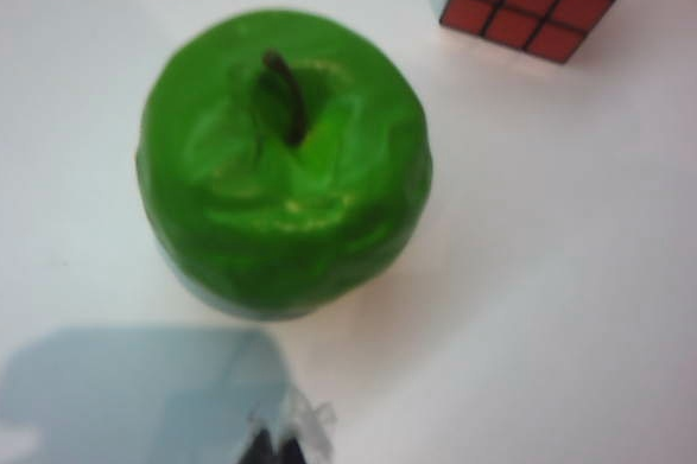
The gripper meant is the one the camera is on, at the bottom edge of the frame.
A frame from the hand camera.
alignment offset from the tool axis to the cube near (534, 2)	right: 8.7 cm, up: 5.8 cm
